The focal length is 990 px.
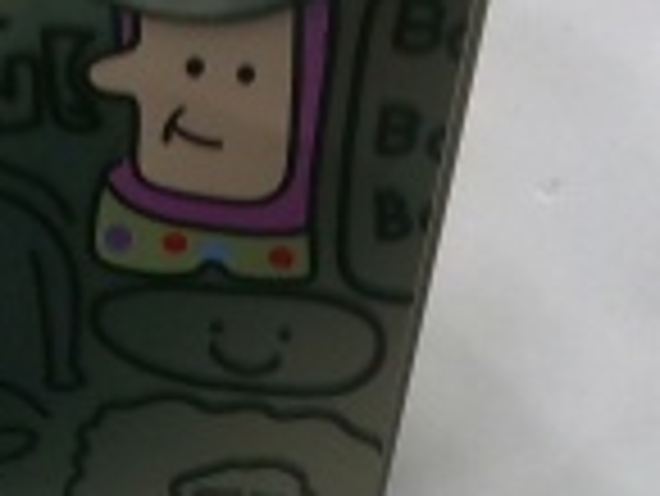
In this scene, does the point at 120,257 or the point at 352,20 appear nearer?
the point at 352,20

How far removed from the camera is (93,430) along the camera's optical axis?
0.164 meters

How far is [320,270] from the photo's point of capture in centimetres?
14.3

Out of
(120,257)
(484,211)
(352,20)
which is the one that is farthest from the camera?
(484,211)

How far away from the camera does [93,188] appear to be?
13.7 centimetres

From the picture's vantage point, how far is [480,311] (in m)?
0.229

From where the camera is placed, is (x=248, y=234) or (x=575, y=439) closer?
(x=248, y=234)

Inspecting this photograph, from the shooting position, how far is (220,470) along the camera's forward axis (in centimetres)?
16.8

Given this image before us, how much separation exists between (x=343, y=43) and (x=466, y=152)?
0.134 m

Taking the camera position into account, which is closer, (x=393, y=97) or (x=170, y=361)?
(x=393, y=97)

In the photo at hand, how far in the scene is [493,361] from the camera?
0.728ft

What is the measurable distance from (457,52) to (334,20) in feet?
0.052

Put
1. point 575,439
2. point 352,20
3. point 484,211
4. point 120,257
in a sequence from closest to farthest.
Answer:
point 352,20
point 120,257
point 575,439
point 484,211

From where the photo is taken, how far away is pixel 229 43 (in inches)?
4.87

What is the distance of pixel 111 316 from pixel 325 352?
3.3 cm

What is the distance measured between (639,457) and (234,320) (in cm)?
9.5

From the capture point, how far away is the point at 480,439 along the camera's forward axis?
0.705ft

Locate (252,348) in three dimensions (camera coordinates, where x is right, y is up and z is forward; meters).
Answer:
(-0.012, -0.015, 0.152)

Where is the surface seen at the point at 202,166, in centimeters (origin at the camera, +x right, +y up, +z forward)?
(-1.7, 1.1, 13.4)

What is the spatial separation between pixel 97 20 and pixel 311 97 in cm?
2.9

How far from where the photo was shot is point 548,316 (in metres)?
0.222

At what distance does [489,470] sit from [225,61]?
12.0 cm

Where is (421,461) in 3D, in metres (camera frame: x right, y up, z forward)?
(0.019, -0.045, 0.218)
